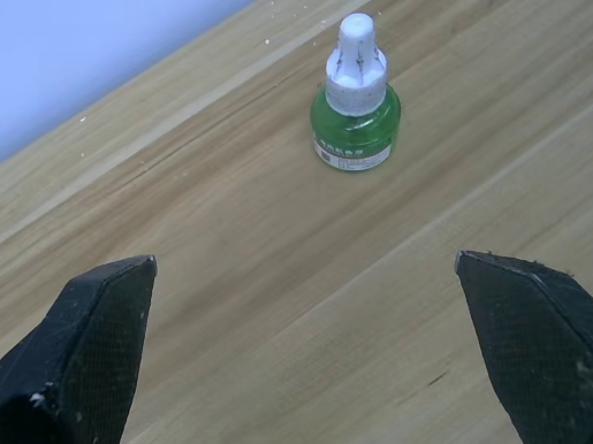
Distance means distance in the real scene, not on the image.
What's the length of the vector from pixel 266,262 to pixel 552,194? The actual distance between pixel 266,262 and pixel 552,194 is close to 14.9 cm.
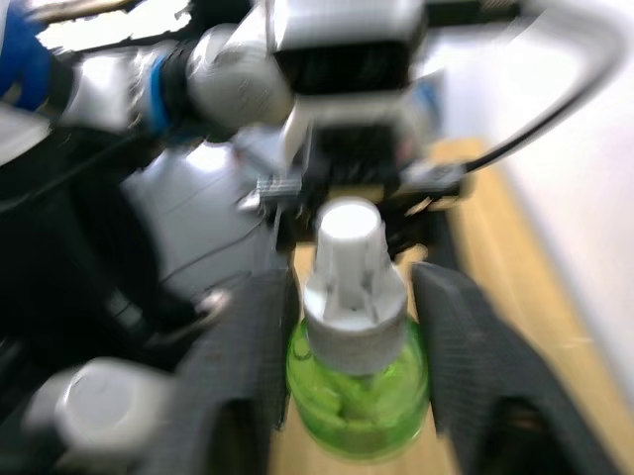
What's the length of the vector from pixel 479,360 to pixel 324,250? The actual distance between pixel 479,360 and pixel 324,250 is close to 3.3 cm.
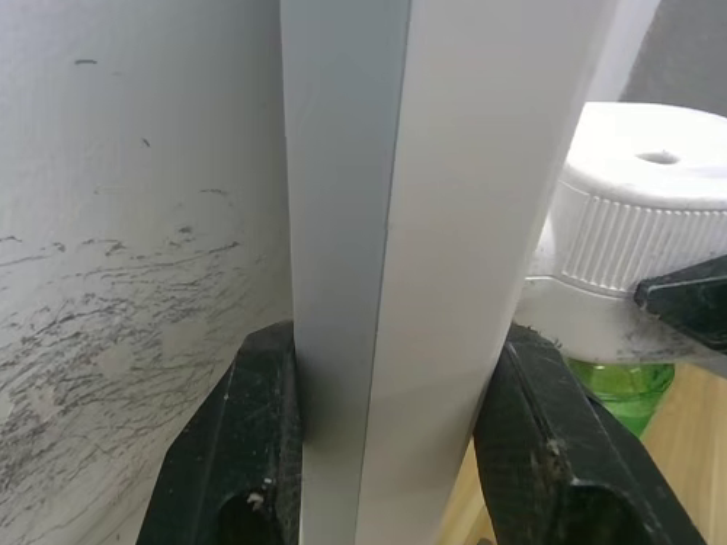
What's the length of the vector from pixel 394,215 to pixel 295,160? The actual distance between pixel 394,215 and pixel 295,160 is close to 1.2 cm.
